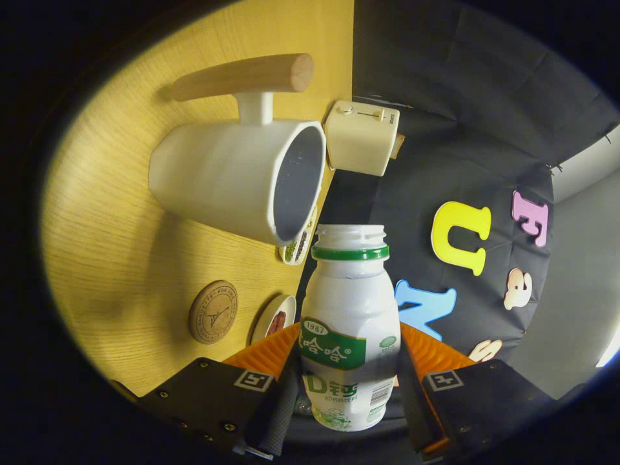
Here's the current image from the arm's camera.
Could you estimate how far the spot at [289, 315] is from the camera?
(a) 622 millimetres
(b) 289 millimetres
(c) 424 millimetres
(d) 197 millimetres
c
The spot at [495, 138] — depth?
(a) 198 millimetres
(b) 341 millimetres
(c) 586 millimetres
c
Let me know the depth of the spot at [179, 265].
(a) 145 millimetres
(b) 220 millimetres
a
Distance of the spot at [420, 389] from the lens?
(a) 57 millimetres
(b) 119 millimetres
a
Estimate the camera's range to the spot at [309, 379].
(a) 100 millimetres
(b) 51 millimetres
a
Straight-line distance, the spot at [309, 379] to the spot at [208, 280]?
(a) 140 millimetres
(b) 293 millimetres
a
camera distance: the spot at [208, 280] less than the spot at [357, 229]?
(a) No
(b) Yes
a
